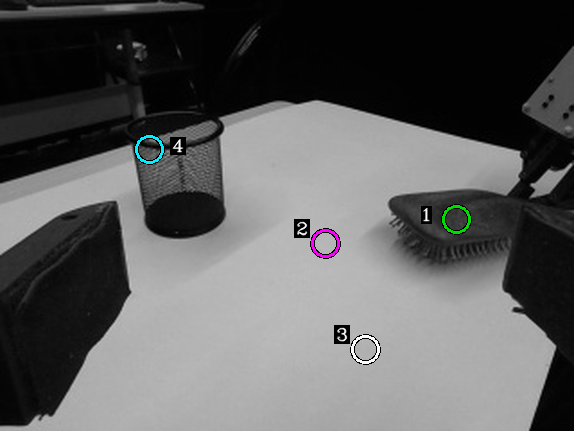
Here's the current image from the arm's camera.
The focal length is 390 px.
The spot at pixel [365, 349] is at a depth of 274 millimeters.
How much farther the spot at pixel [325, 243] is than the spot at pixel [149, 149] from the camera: 52 millimeters.
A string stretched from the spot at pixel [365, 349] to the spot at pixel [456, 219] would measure 151 millimeters.
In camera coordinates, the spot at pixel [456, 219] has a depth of 347 millimeters.
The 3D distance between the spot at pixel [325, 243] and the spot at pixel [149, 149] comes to 182 millimeters.
